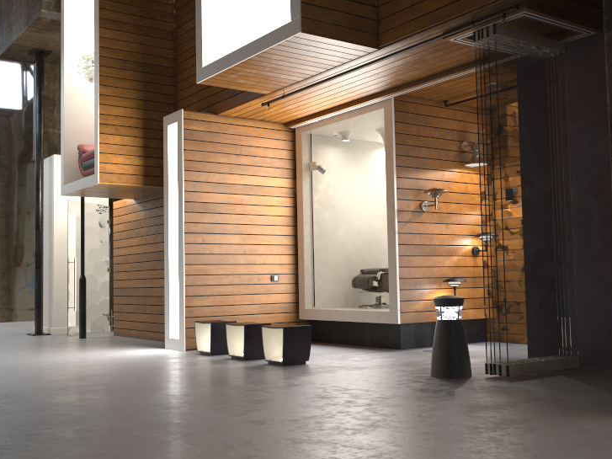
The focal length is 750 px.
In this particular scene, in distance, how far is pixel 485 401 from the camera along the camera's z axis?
16.7ft

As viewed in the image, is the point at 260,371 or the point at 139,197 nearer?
the point at 260,371

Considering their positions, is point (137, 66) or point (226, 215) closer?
point (226, 215)

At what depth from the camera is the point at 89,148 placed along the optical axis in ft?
36.4

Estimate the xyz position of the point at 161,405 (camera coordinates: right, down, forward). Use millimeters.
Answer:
(-1004, 1220, 5161)

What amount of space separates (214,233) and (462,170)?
331 cm

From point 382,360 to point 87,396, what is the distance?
324 centimetres

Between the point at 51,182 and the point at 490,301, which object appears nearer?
the point at 490,301

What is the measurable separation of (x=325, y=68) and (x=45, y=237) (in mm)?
7894

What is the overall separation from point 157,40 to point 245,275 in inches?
145

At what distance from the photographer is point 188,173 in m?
9.56

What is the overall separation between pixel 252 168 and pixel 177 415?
5.75 metres

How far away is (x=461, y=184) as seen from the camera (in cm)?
954

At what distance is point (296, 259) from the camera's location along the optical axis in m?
10.5

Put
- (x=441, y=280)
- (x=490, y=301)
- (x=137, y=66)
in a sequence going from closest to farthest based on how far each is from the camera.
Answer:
(x=490, y=301) → (x=441, y=280) → (x=137, y=66)

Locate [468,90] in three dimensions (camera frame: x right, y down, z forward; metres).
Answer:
(1.93, -1.65, 8.87)

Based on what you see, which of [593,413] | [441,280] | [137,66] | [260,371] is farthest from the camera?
[137,66]

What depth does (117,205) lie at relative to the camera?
12574 mm

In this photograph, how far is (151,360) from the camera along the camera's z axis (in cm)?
832

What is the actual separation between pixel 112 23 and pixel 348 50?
453cm

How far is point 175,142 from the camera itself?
31.8 feet

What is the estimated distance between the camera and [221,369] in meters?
7.29

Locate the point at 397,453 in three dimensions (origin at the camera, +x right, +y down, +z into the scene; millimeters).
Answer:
(442, 1080, 3594)
